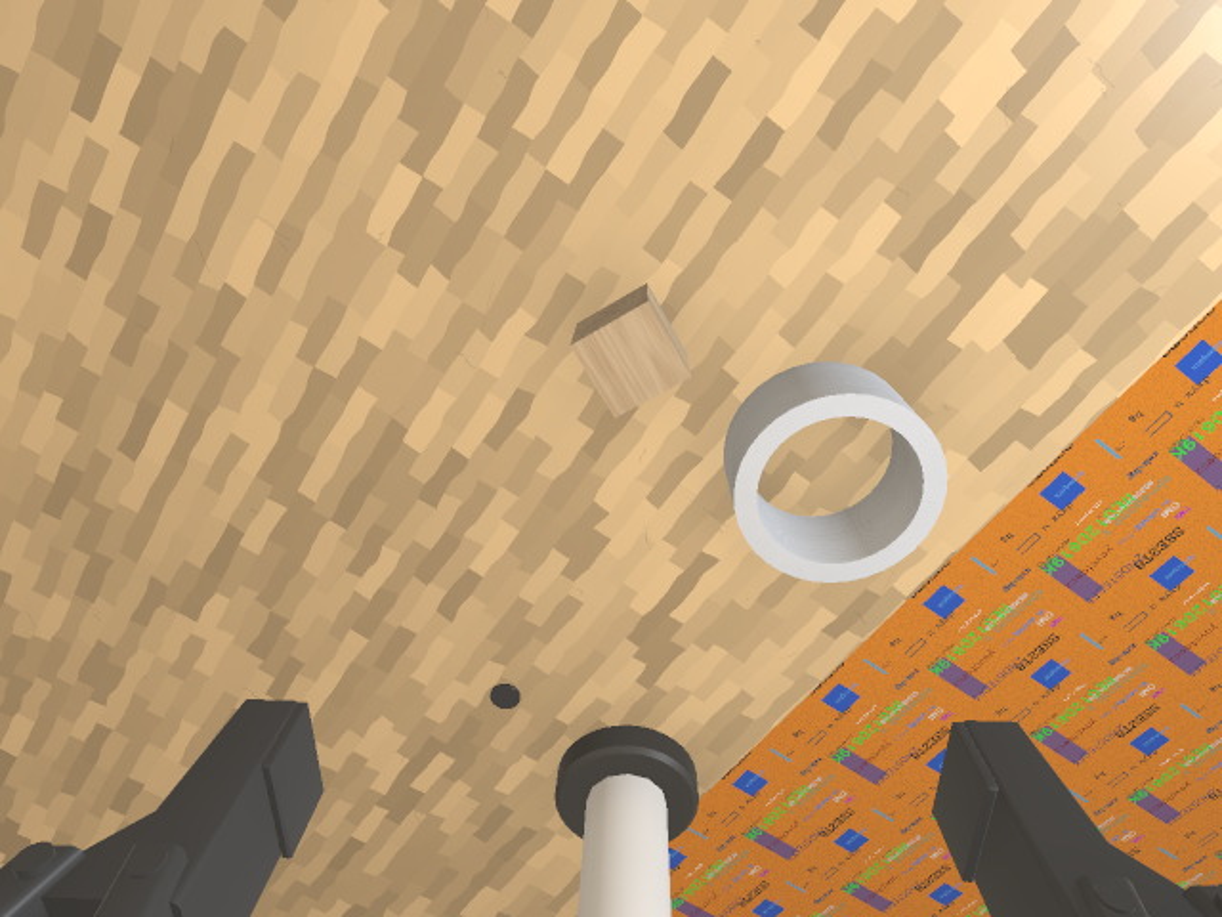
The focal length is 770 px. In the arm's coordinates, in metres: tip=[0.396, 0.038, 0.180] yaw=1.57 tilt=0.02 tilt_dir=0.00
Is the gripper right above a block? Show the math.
Block: pixel (631, 350)
Where the gripper would land: (633, 365)
Error right in the picture ≈ -0.002 m
Error up in the picture ≈ 0.007 m
Picture right, in the arm's axes = (cos(yaw), sin(yaw)) = (cos(1.57), sin(1.57)) = (0.001, 1.000)
Picture up, in the arm's axes = (-sin(yaw), cos(yaw)) = (-1.000, 0.001)
Move = error right × picture right + error up × picture up = -0.002 × (0.001, 1.000) + 0.007 × (-1.000, 0.001) = (-0.007, -0.002) m
New position = tip + move = (0.396, 0.038) + (-0.007, -0.002) = (0.389, 0.036) m
Length of the move = √((-0.007)² + (-0.002)²) = 0.007 m
Lined up (within 0.02 m)? 0.007 < 0.02, so yes
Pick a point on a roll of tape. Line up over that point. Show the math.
Roll of tape: pixel (852, 528)
Where the gripper would land: (633, 365)
Error right in the picture ≈ 0.113 m
Error up in the picture ≈ -0.090 m
Picture right, in the arm's axes = (cos(yaw), sin(yaw)) = (cos(1.57), sin(1.57)) = (0.001, 1.000)
Picture up, in the arm's axes = (-sin(yaw), cos(yaw)) = (-1.000, 0.001)
Move = error right × picture right + error up × picture up = 0.113 × (0.001, 1.000) + (-0.090) × (-1.000, 0.001) = (0.090, 0.113) m
New position = tip + move = (0.396, 0.038) + (0.090, 0.113) = (0.486, 0.151) m
Length of the move = √(0.090² + 0.113²) = 0.144 m
Lined up before the move (within 0.02 m)? 0.144 ≥ 0.02, so no
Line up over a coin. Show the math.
Coin: pixel (505, 696)
Where the gripper would land: (633, 365)
Error right in the picture ≈ -0.076 m
Error up in the picture ≈ -0.221 m
Picture right, in the arm's axes = (cos(yaw), sin(yaw)) = (cos(1.57), sin(1.57)) = (0.001, 1.000)
Picture up, in the arm's axes = (-sin(yaw), cos(yaw)) = (-1.000, 0.001)
Move = error right × picture right + error up × picture up = -0.076 × (0.001, 1.000) + (-0.221) × (-1.000, 0.001) = (0.221, -0.076) m
New position = tip + move = (0.396, 0.038) + (0.221, -0.076) = (0.617, -0.038) m
Length of the move = √(0.221² + (-0.076)²) = 0.234 m
Lined up before the move (within 0.02 m)? 0.234 ≥ 0.02, so no
